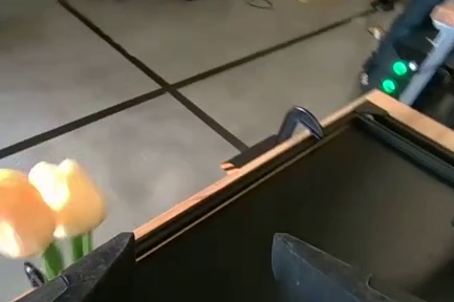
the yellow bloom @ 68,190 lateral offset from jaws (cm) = left: 7.4
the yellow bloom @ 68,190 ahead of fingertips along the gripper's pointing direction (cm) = 8.9
